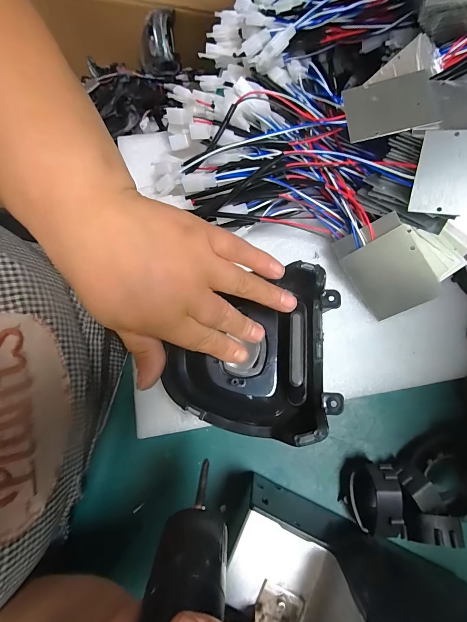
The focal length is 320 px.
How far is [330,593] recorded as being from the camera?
0.173m

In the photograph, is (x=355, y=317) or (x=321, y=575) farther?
(x=355, y=317)

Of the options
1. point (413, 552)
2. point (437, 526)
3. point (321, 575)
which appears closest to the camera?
point (321, 575)

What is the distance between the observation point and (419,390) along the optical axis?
0.275m

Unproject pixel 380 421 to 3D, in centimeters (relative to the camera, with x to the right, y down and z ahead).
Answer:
(13.3, 9.9, 27.7)

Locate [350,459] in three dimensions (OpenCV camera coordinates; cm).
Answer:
(10.3, 12.8, 27.1)

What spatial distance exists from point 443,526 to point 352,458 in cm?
7.5

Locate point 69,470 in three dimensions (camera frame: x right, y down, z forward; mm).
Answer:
(-118, 115, 248)

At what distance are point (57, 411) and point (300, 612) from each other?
0.193 m

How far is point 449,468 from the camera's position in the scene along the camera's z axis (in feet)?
0.810

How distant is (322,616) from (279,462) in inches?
4.21

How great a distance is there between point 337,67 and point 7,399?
0.468 metres

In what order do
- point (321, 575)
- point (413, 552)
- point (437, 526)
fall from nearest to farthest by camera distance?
point (321, 575), point (437, 526), point (413, 552)

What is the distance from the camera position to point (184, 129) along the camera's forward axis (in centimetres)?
30.7

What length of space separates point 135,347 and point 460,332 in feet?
0.922

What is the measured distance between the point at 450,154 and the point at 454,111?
81 millimetres

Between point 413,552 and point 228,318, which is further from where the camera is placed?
point 413,552

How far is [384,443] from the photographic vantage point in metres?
0.272

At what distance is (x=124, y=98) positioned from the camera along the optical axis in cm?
73.9

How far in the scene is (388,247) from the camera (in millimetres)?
252

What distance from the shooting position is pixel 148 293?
189 millimetres

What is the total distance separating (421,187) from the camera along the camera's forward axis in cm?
22.5
